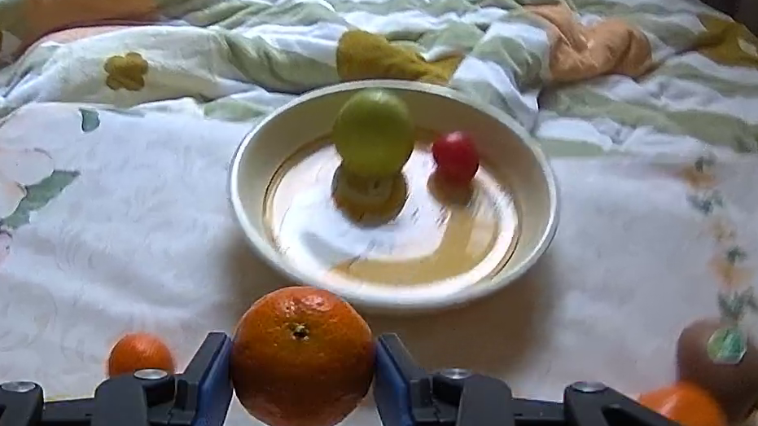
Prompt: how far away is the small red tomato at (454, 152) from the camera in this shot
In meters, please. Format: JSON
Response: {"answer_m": 0.369}

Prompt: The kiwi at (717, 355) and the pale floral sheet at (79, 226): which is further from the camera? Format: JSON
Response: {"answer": "pale floral sheet"}

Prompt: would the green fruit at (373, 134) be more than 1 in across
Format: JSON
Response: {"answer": true}

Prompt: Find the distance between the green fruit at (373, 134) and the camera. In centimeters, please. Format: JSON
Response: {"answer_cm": 36.2}

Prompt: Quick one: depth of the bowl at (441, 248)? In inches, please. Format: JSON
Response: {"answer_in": 13.3}

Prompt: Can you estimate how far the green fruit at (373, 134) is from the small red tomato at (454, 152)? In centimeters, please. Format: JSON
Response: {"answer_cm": 5.4}

